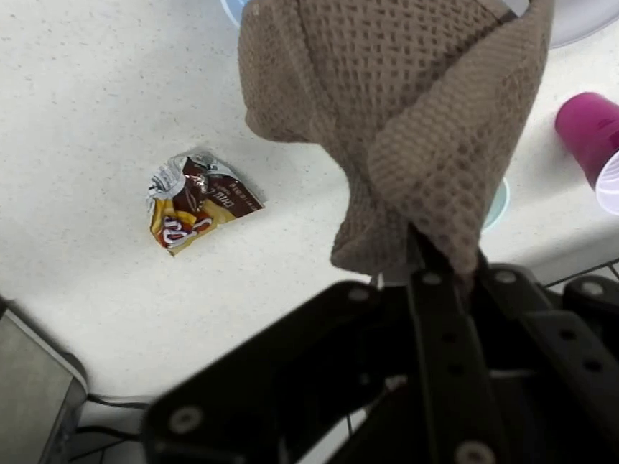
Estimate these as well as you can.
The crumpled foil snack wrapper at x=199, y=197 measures 9.4 cm across.
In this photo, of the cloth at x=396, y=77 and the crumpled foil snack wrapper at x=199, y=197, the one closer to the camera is the cloth.
